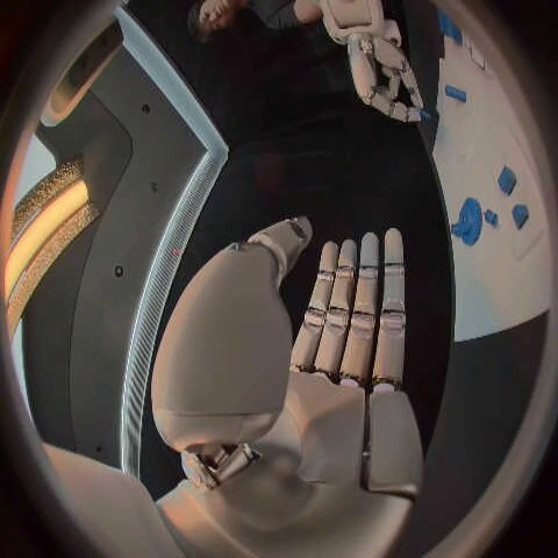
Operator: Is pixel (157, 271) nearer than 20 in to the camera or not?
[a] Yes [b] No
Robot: [b]
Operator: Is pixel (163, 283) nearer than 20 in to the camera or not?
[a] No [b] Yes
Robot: [a]
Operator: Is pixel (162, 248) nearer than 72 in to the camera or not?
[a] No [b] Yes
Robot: [b]
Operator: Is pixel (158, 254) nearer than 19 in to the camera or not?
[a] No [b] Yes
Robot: [a]
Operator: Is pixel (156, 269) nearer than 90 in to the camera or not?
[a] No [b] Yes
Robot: [b]
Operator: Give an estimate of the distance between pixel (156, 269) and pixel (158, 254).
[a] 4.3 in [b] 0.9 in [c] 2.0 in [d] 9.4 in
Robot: [a]
